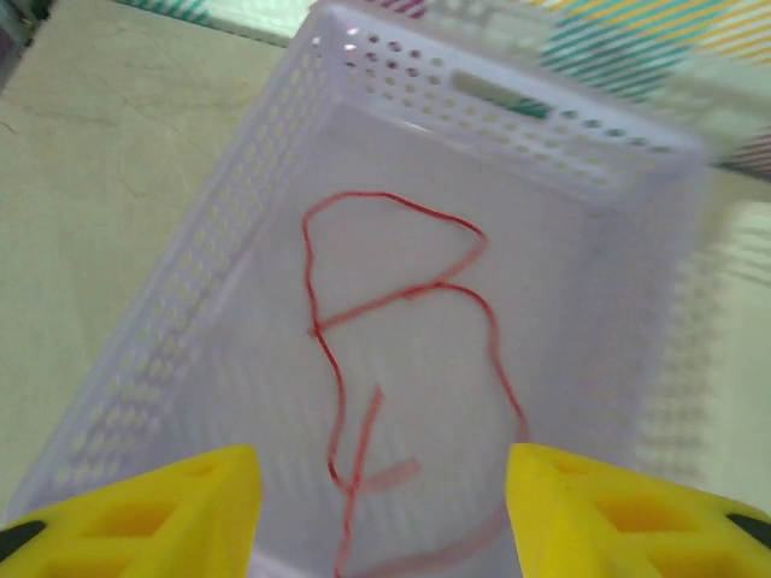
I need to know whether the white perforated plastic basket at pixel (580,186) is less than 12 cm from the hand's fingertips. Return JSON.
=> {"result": false}
